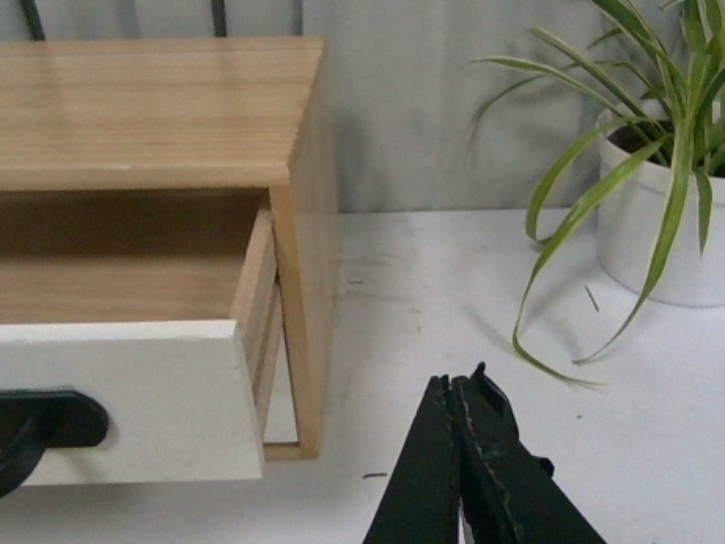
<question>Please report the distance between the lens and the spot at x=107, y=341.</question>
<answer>21.5 centimeters.</answer>
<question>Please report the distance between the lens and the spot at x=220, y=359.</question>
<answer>22.1 centimeters.</answer>
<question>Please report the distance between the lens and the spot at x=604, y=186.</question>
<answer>47.0 centimeters.</answer>
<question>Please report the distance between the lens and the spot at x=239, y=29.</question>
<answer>55.5 centimeters.</answer>
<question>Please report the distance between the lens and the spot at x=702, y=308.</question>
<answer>54.9 centimeters.</answer>
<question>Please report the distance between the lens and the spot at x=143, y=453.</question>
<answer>24.8 centimeters.</answer>
